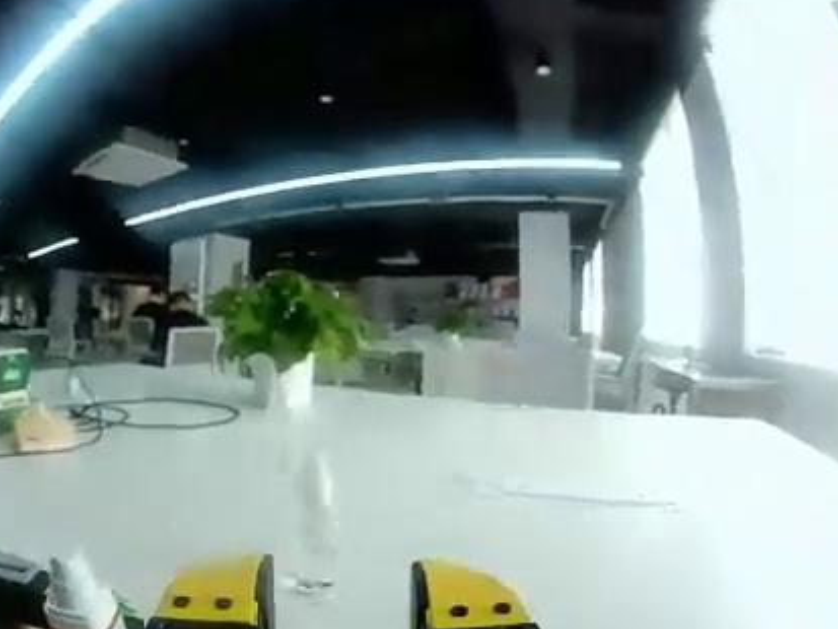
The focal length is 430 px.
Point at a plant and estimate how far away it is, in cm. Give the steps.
Location: (283, 317)
Edges: (225, 330), (353, 308)
Size in the image = √((353 - 225)² + (330 - 308)²) = 130 px
Real size ≈ 28.3 cm
Distance from the camera = focal length × real size / size in the image = 430 × 28.3 / 130 = 93.6 cm
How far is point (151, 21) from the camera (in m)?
1.75
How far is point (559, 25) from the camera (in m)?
1.76
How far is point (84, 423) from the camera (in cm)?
73.4
